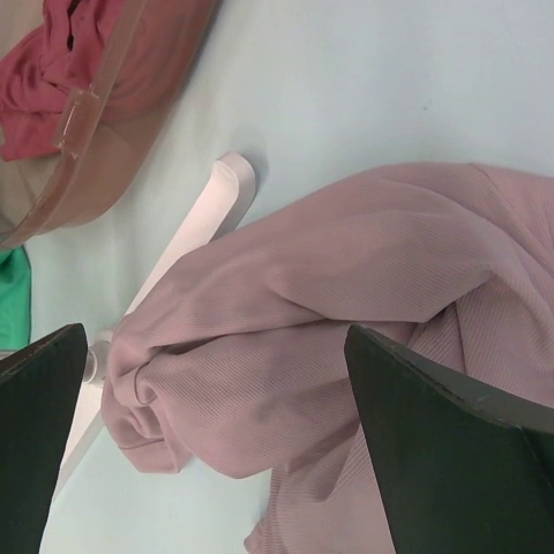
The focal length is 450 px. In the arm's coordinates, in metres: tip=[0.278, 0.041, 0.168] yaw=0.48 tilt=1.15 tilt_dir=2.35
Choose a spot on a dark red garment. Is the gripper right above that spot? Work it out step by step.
Dark red garment: at (24, 91)
Going straight down, the gripper lands at: (320, 339)
Error right in the image ≈ -0.292 m
Error up in the image ≈ 0.247 m
Image right, in the arm's axes = (cos(yaw), sin(yaw)) = (cos(0.48), sin(0.48)) = (0.887, 0.462)
Image up, in the arm's axes = (-sin(yaw), cos(yaw)) = (-0.462, 0.887)
Move = error right * image right + error up * image up = -0.292 * (0.887, 0.462) + 0.247 * (-0.462, 0.887) = (-0.373, 0.084) m
Target = tip + move = (0.278, 0.041) + (-0.373, 0.084) = (-0.095, 0.125) m
Length of the move = sqrt((-0.373)^2 + 0.084^2) = 0.382 m
Lined up (within 0.02 m)? 0.382 >= 0.02, so no
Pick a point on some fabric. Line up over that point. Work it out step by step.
Fabric: at (453, 259)
Going straight down, the gripper lands at: (320, 339)
Error right in the image ≈ 0.064 m
Error up in the image ≈ 0.033 m
Image right, in the arm's axes = (cos(yaw), sin(yaw)) = (cos(0.48), sin(0.48)) = (0.887, 0.462)
Image up, in the arm's axes = (-sin(yaw), cos(yaw)) = (-0.462, 0.887)
Move = error right * image right + error up * image up = 0.064 * (0.887, 0.462) + 0.033 * (-0.462, 0.887) = (0.042, 0.059) m
Target = tip + move = (0.278, 0.041) + (0.042, 0.059) = (0.320, 0.100) m
Length of the move = sqrt(0.042^2 + 0.059^2) = 0.072 m
Lined up to begin with (within 0.02 m)? 0.072 >= 0.02, so no
